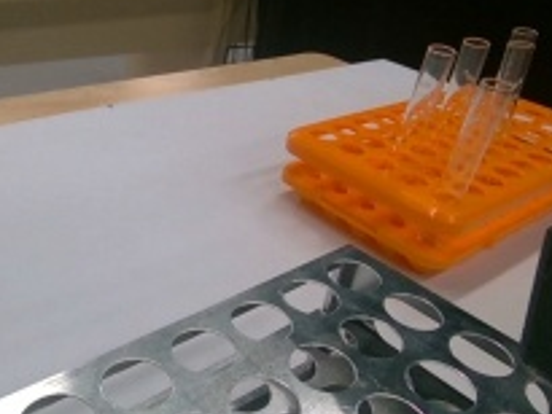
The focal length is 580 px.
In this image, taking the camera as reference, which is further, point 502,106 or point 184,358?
point 502,106

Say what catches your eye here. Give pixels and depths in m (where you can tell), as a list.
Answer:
- orange rack (451, 178): 0.329 m
- tubes (461, 79)

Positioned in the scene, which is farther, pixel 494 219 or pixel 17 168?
pixel 17 168

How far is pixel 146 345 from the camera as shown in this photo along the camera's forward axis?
0.156 meters

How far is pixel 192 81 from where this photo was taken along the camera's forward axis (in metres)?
0.646

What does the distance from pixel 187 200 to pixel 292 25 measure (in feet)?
4.297

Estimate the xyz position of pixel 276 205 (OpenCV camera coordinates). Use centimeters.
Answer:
(-0.2, -0.1, 39.5)

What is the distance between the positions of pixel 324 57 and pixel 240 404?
27.97 inches

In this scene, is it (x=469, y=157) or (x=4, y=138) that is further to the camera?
(x=4, y=138)

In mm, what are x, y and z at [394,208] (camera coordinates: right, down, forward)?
(63, 1, 338)

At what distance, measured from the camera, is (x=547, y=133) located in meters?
0.464

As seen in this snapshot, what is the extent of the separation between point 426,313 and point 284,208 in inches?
7.63

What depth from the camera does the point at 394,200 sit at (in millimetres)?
338

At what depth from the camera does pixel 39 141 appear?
41.5 cm

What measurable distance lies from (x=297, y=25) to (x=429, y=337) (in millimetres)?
1503

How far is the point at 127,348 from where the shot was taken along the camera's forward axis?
15.5 centimetres

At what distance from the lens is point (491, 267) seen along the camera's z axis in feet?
1.239

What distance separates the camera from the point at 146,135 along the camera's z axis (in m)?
0.457
